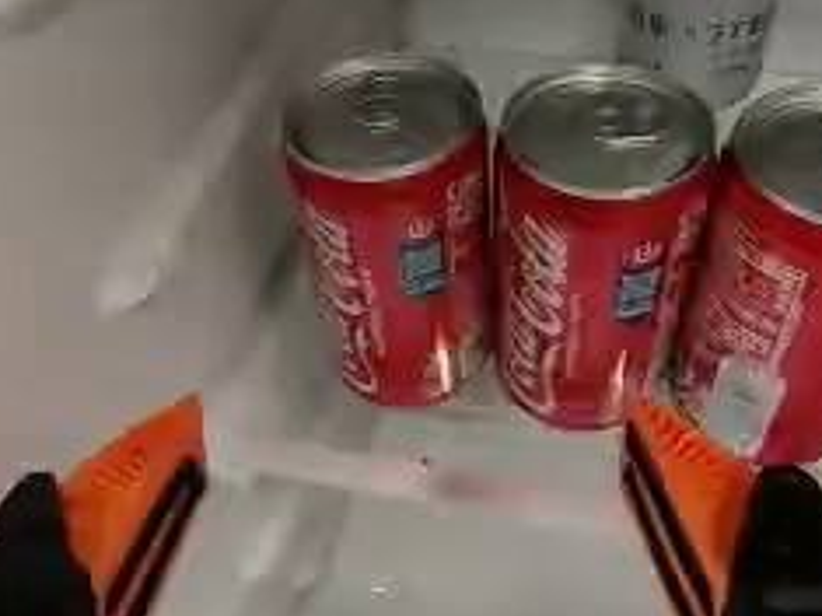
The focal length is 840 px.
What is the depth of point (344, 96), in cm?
23.0
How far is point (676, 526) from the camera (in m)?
0.154
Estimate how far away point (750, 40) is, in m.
0.354
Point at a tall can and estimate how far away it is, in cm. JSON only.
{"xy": [390, 131], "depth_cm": 22.1}
